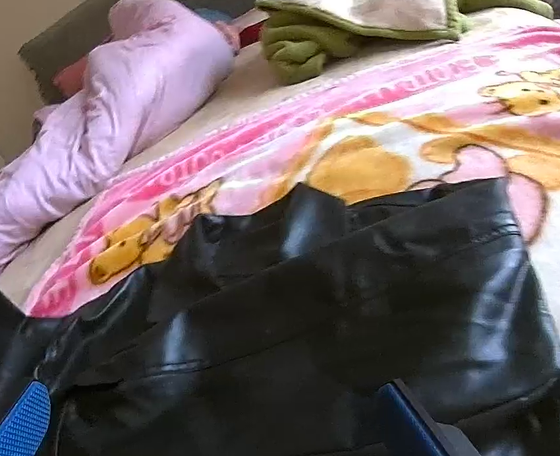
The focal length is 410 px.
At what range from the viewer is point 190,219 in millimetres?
515

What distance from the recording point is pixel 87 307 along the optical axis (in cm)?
38.8

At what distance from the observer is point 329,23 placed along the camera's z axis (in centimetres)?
84.3

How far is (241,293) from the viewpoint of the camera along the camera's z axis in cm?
31.5

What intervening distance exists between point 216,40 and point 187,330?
103.9 cm

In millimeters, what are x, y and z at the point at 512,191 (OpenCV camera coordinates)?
(218, -39, 331)

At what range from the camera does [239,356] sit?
0.275 meters

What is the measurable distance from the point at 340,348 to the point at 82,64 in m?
2.125

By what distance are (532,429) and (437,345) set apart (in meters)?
0.078

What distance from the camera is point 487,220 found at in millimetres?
263

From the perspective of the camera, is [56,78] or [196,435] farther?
[56,78]

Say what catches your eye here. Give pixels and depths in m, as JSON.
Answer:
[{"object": "pink cartoon blanket", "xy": [545, 156], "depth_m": 0.346}]

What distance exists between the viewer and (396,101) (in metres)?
0.557

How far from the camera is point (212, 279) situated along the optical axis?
356 millimetres

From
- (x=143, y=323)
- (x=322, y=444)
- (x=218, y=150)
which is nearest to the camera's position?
(x=322, y=444)

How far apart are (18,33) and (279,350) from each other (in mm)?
2627

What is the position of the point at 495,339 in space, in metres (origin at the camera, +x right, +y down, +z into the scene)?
(0.126, 0.059, 0.203)

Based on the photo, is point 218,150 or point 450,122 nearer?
point 450,122
